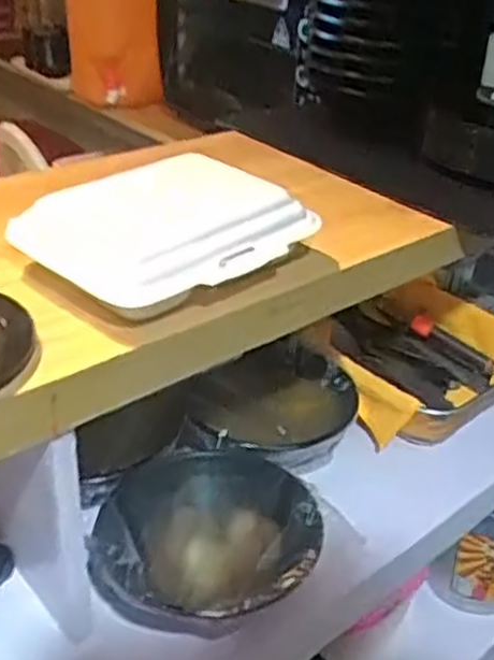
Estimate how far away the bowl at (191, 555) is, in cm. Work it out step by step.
Endpoints: (86, 543), (323, 543)
Actual size: about 19.0 cm
Apparent size = 323 - 86 = 237 px
Focal length: about 780 px
Distance = focal length * actual size / apparent size = 780 * 19.0 / 237 = 62.5 cm
